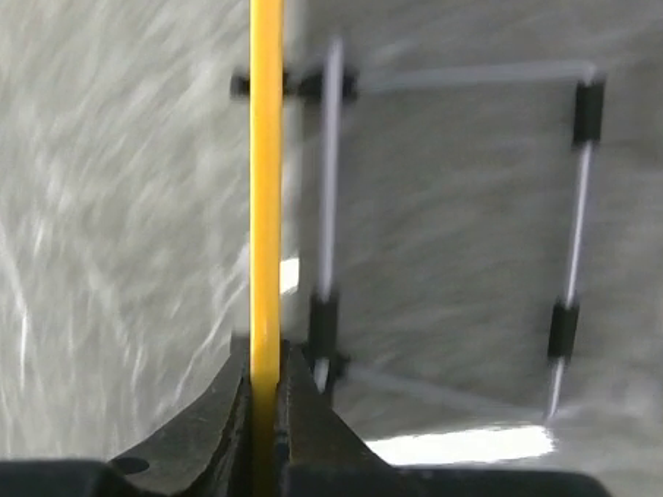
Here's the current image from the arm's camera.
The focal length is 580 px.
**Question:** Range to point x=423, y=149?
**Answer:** I'd estimate 289 millimetres.

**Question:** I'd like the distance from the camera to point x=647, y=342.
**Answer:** Depth: 246 millimetres.

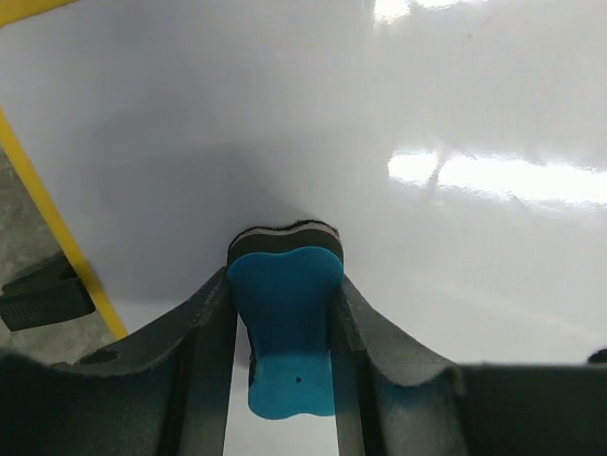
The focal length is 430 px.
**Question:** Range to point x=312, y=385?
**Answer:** I'd estimate 148 millimetres.

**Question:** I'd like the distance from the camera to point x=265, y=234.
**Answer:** Depth: 135 millimetres.

